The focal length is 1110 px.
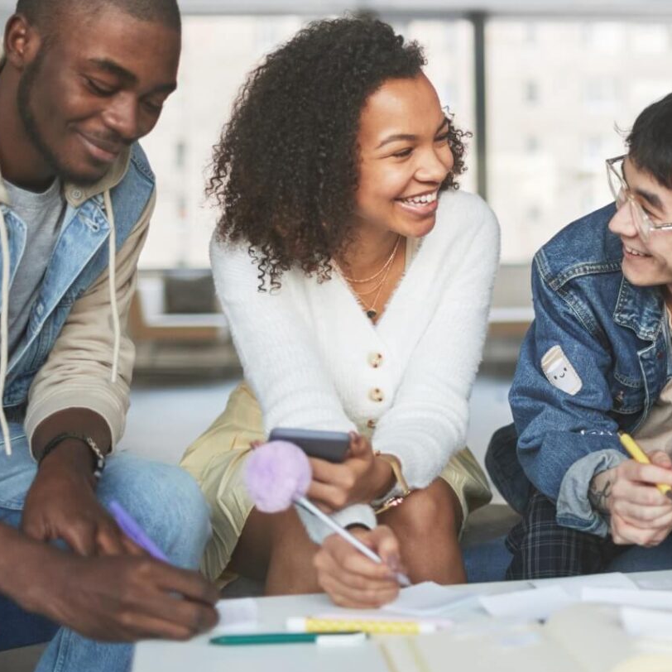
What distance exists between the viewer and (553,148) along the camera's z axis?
10.6 meters

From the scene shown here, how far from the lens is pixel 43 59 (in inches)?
65.3

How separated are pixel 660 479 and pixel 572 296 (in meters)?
0.57

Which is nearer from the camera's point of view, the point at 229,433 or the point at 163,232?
the point at 229,433

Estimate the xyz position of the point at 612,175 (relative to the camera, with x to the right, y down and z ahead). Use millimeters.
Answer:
(480, -279, 1918)

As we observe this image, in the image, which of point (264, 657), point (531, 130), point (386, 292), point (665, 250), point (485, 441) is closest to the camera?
point (264, 657)

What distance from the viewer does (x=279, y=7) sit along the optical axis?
955cm

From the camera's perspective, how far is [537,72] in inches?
407

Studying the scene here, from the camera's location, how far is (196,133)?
1059 centimetres

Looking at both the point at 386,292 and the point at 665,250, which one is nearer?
the point at 665,250

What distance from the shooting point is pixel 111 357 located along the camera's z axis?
6.28 ft

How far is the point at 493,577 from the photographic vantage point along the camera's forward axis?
6.74 ft

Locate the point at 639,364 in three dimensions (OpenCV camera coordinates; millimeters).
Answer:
(527, 50, 1923)

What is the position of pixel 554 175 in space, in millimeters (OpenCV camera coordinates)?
(2097, -1540, 10650)

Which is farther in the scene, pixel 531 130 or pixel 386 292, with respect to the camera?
pixel 531 130

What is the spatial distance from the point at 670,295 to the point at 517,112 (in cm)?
880

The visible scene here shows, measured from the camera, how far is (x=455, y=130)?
2269 mm

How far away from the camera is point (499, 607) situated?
116cm

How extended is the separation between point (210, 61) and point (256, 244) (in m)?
8.71

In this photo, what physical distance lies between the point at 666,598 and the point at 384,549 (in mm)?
323

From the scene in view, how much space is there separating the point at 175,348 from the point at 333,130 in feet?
26.1

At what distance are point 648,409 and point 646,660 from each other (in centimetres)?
108

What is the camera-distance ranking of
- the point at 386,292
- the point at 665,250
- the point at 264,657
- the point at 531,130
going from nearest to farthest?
the point at 264,657
the point at 665,250
the point at 386,292
the point at 531,130
